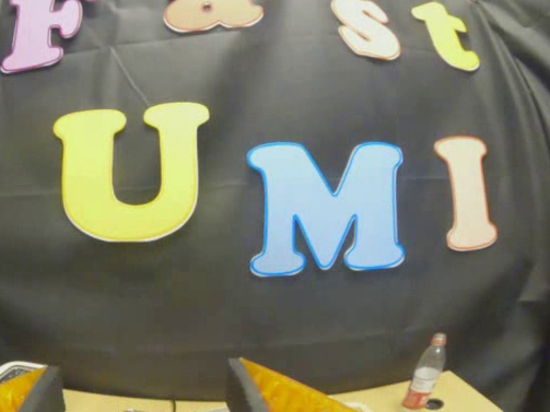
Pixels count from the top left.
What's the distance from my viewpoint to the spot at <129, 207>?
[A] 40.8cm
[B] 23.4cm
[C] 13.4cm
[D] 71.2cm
[D]
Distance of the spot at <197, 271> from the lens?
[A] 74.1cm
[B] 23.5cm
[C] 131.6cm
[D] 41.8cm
[A]
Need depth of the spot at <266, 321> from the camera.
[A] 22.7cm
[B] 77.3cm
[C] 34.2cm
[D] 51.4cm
[B]
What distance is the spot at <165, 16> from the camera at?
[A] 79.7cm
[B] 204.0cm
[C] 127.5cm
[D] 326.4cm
[A]
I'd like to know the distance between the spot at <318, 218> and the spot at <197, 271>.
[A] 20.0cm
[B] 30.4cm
[B]
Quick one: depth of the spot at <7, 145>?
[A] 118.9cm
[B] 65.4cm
[B]
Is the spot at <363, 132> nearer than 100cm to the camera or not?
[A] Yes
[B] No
[A]
